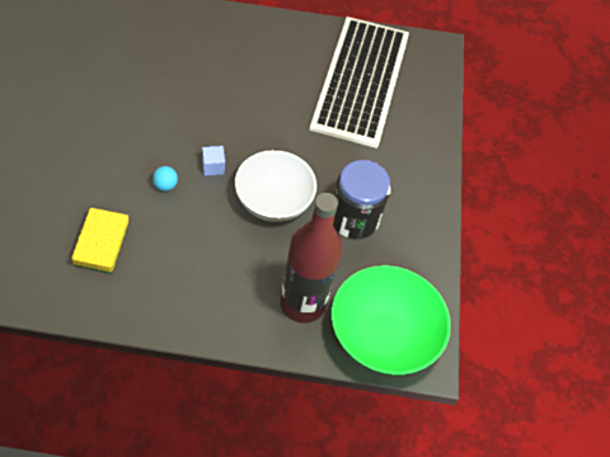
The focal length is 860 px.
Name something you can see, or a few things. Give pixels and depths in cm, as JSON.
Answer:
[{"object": "ball", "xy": [164, 178], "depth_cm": 147.2}, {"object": "jar", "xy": [360, 198], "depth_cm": 139.5}, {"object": "bottle", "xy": [311, 264], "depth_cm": 124.1}, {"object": "keyboard", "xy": [360, 83], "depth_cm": 166.7}]

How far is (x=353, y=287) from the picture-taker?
1.398 metres

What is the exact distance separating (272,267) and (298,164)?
19.5 centimetres

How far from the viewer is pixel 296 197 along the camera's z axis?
59.81 inches

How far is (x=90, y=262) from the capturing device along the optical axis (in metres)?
1.387

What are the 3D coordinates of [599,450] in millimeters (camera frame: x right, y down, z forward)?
(710, 536, 2154)

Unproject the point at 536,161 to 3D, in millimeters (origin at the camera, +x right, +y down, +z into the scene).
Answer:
(686, -198, 2604)

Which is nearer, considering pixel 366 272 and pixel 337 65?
pixel 366 272

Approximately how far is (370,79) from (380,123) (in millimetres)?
107

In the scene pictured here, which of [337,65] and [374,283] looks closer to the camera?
[374,283]

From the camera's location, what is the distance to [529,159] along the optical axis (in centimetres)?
260.6

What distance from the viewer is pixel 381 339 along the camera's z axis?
4.584 feet

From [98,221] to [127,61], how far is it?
1.268ft

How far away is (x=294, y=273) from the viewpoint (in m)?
1.285

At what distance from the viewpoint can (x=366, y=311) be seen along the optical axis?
141.8 centimetres

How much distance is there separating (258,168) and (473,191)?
115.0 cm

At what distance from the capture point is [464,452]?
2.111m
